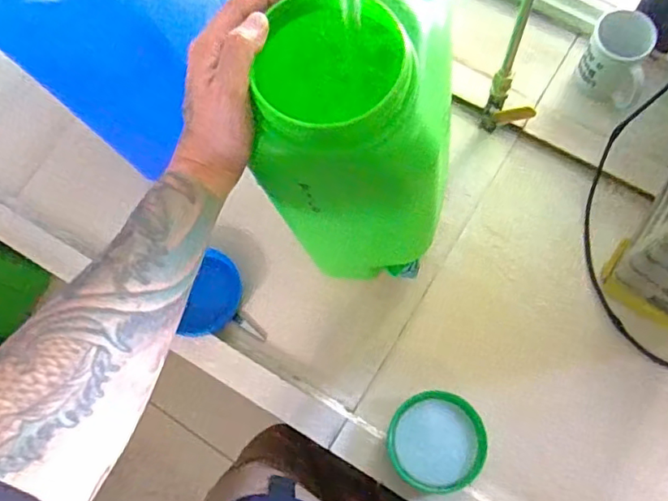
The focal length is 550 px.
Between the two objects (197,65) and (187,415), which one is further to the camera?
(187,415)

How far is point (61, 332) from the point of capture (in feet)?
1.103

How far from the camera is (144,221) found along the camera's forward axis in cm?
39.1

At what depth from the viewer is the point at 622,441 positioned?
67.5cm

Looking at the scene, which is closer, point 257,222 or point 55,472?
point 55,472

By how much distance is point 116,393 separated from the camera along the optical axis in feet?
1.124

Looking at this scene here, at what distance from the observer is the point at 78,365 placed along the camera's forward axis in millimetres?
327

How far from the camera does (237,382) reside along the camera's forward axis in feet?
2.463

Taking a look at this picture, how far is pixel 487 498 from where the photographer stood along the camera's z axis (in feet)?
2.215

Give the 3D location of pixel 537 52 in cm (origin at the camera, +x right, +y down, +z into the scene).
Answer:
(32.3, -31.2, 85.8)

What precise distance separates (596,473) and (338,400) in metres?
0.356

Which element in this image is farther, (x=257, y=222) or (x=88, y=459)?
(x=257, y=222)

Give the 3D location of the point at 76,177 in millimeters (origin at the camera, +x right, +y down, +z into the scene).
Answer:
(-403, -113, 934)

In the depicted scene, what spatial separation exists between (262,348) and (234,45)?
0.478 m

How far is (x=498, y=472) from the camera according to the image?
690mm

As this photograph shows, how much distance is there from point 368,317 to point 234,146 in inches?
16.31

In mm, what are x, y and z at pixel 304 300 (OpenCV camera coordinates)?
(-40, 73, 798)

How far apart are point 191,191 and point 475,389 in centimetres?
49.9

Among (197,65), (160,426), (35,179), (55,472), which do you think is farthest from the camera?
(160,426)

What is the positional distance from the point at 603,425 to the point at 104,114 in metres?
0.719

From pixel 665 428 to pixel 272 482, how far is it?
20.19 inches

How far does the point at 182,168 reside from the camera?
0.416m

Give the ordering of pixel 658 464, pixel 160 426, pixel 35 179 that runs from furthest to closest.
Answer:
pixel 160 426 → pixel 35 179 → pixel 658 464
